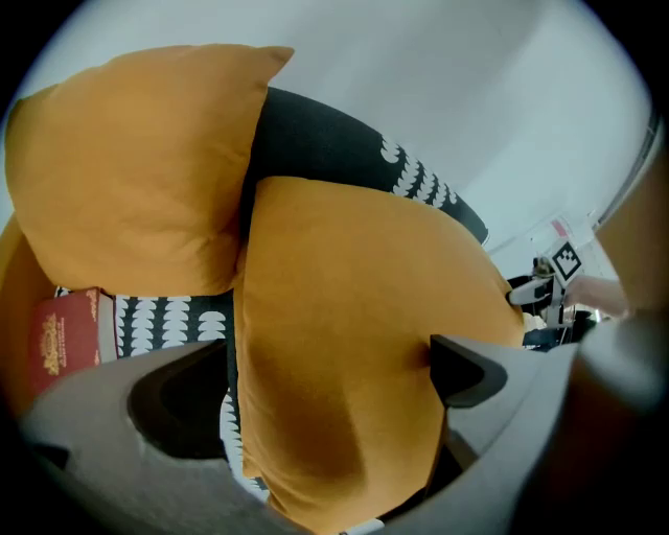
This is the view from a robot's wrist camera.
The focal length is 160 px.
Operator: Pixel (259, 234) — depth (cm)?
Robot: 14.4 centimetres.
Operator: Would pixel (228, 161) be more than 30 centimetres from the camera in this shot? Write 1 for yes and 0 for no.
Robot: 0
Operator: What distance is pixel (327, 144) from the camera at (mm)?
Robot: 221 millimetres.
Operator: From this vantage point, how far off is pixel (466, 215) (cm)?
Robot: 46.0 centimetres.
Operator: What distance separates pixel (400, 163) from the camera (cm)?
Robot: 27.8 centimetres.
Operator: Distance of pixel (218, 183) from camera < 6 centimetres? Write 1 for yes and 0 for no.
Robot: 0
